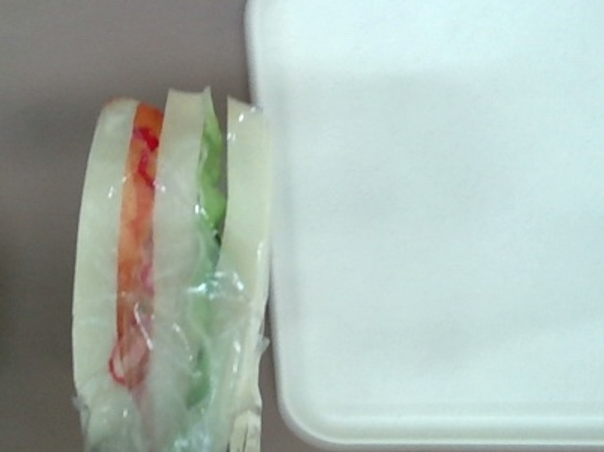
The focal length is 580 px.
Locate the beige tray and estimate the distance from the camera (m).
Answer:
(504, 186), 0.293 m

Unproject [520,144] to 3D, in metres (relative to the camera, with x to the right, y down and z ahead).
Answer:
(0.102, -0.039, 0.286)

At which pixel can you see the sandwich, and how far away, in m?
[175,278], 0.134 m

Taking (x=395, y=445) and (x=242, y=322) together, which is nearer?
(x=242, y=322)

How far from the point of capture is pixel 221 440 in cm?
12.8

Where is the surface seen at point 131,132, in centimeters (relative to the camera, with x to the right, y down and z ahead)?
(-4.5, -2.4, 14.7)

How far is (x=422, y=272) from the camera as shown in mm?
308

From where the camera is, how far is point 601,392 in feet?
1.075

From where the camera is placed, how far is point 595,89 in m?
0.277

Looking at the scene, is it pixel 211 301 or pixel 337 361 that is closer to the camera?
pixel 211 301

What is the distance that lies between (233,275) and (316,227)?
16.3 cm

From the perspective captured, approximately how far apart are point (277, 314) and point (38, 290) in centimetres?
13.6

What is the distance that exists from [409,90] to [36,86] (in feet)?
0.605

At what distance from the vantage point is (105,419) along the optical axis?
0.399 ft

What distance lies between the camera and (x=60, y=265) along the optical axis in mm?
312

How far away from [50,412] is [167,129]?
26.6 cm

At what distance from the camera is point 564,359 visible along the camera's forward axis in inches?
12.68

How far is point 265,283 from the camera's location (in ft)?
0.476
